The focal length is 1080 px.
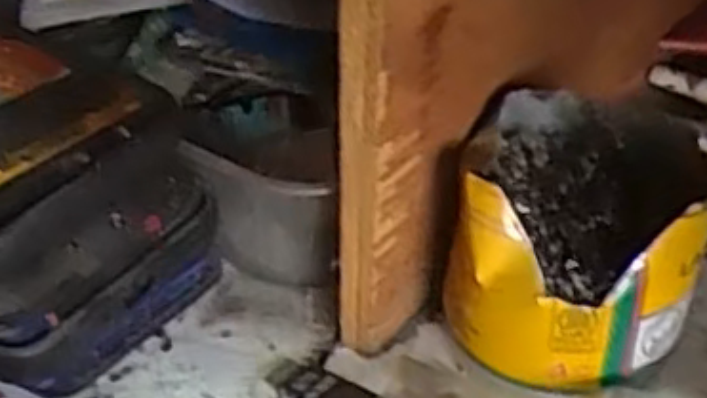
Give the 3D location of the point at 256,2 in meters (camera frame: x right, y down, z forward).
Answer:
(-0.029, -0.058, 0.319)

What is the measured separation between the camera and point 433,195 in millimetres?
293

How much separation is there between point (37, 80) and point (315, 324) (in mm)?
103

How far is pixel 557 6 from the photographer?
1.047ft

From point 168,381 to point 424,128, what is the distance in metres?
0.098

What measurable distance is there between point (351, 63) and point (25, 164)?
3.30 inches

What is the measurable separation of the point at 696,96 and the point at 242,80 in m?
0.180

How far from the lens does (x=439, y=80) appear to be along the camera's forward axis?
272mm

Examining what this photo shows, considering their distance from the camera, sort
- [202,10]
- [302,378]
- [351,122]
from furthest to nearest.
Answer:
[202,10], [302,378], [351,122]

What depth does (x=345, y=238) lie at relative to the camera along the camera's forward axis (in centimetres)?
28.0

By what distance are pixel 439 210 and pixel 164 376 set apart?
0.291ft

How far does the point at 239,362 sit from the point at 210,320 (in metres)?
0.020

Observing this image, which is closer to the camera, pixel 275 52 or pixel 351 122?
pixel 351 122

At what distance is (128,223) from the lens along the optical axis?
278 mm

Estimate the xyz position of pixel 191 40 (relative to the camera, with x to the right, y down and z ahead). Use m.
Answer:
(-0.050, -0.048, 0.332)

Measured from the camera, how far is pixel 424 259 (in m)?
0.301

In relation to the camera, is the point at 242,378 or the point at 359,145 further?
the point at 242,378

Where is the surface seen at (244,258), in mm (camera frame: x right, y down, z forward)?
(-33, 18, 328)

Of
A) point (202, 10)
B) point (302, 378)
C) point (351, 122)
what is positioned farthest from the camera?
point (202, 10)

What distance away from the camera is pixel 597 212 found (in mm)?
276

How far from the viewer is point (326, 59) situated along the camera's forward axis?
30.5 centimetres

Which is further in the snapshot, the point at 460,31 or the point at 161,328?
the point at 161,328

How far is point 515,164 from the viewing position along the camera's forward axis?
291 mm
